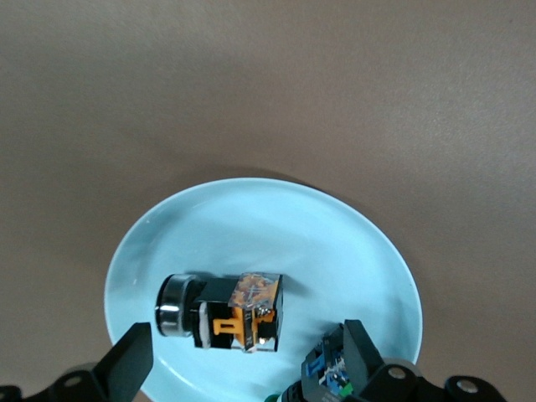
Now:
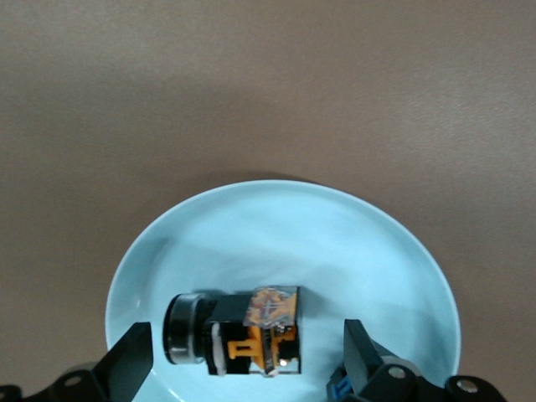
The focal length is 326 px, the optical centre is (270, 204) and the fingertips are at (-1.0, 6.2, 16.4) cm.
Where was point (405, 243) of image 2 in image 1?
[380, 243]
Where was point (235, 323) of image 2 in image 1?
[221, 303]
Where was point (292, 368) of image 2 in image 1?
[269, 347]
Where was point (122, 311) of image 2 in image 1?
[120, 286]
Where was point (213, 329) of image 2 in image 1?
[200, 307]
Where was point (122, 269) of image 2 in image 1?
[122, 248]
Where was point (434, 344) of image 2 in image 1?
[400, 334]
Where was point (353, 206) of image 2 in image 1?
[336, 206]
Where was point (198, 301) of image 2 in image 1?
[189, 282]
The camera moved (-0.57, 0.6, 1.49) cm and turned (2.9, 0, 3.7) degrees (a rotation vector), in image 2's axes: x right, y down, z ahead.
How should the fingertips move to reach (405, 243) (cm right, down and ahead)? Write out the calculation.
In image 1: (380, 243)
Lens distortion: small, but the parallax is too slight for a reliable depth
Depth by eye ≈ 15.6 cm
Right of the camera = (x − centre x) × depth ÷ focal length = (405 − 270) × 15.6 ÷ 326 = 6.5 cm
Down from the camera = (y − centre y) × depth ÷ focal length = (243 − 204) × 15.6 ÷ 326 = 1.9 cm
From the fingertips = (right, down, depth) − fingertips = (6.5, 1.9, 15.6) − (-1.0, 6.2, 16.4) = (7.5, -4.3, -0.8) cm
If I closed now, would that point be between the fingertips? no
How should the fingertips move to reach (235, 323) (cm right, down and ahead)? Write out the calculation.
In image 1: (221, 303)
Lens distortion: small
Without the rotation = (221, 303) rotated by (-2.9, 0, -3.7) degrees = (227, 324)
Disparity in x = 227 − 235 = -8 px, too small to triangulate
Depth by eye ≈ 14.7 cm
Right of the camera = (x − centre x) × depth ÷ focal length = (235 − 270) × 14.7 ÷ 326 = -1.6 cm
Down from the camera = (y − centre y) × depth ÷ focal length = (323 − 204) × 14.7 ÷ 326 = 5.4 cm
From the fingertips = (right, down, depth) − fingertips = (-1.6, 5.4, 14.7) − (-1.0, 6.2, 16.4) = (-0.6, -0.8, -1.7) cm
If I closed now, would that point be between the fingertips? maybe
